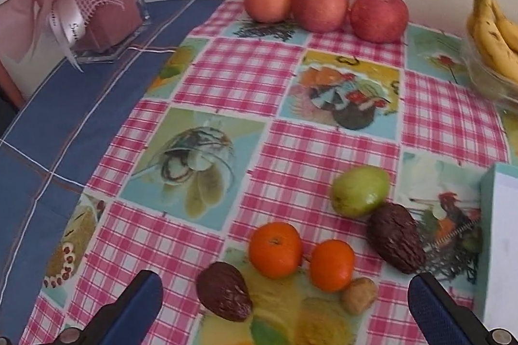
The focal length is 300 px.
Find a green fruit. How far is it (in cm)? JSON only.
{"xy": [359, 190], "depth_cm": 20.5}
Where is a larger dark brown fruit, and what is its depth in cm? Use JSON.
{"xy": [396, 242], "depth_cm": 19.4}
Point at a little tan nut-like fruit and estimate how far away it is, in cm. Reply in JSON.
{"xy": [358, 294], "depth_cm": 18.4}
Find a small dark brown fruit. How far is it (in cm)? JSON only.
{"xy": [224, 291], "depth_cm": 18.5}
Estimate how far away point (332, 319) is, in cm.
19.6
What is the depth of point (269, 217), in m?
0.237
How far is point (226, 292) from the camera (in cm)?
18.5
